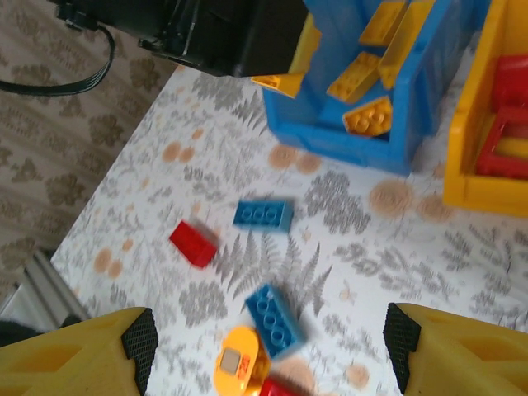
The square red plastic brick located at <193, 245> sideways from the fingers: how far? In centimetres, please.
From here, 8.8 centimetres left.
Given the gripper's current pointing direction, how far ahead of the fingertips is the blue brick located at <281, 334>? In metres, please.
Approx. 0.146 metres.
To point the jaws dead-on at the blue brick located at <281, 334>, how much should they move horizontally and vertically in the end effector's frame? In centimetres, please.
It's 1.4 centimetres right and 16.8 centimetres down in the gripper's frame.
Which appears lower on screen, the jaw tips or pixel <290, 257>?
The jaw tips are lower in the picture.
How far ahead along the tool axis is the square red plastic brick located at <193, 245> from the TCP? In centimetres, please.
Around 26.1 centimetres to go.
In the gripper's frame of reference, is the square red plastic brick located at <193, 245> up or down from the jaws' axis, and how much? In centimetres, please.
You'd move 14.6 centimetres down.
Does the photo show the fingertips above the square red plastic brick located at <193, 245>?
No.
